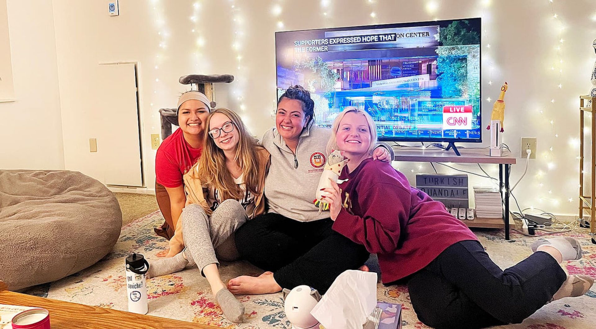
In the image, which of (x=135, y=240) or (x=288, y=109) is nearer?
(x=288, y=109)

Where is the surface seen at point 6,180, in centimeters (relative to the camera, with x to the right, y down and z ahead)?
(-157, 9, 282)

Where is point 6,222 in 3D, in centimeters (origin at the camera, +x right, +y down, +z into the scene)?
(-124, 25, 222)

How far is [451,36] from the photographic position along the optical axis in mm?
2979

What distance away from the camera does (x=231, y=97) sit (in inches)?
150

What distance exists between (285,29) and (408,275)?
2198 millimetres

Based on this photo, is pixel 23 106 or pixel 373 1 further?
pixel 23 106

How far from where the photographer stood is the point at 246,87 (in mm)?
3770

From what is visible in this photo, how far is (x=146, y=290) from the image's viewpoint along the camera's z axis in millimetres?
2020

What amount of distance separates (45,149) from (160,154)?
2257 mm

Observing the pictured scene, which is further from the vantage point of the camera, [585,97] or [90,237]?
[585,97]

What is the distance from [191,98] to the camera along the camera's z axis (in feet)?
8.25

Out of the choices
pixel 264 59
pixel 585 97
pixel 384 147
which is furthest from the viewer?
pixel 264 59

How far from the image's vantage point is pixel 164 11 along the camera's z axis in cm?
395

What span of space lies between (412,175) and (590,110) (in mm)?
1108

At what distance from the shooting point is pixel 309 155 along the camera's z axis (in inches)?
92.0

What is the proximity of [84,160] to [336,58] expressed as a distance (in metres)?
2.44

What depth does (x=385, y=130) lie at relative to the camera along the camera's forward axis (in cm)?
318

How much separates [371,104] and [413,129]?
293 mm

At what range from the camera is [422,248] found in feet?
6.23

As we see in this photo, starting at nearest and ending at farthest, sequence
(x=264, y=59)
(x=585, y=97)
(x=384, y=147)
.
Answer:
(x=384, y=147) < (x=585, y=97) < (x=264, y=59)

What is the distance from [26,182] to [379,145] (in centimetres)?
195

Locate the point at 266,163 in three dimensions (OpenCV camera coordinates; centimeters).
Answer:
(-14, -1, 242)
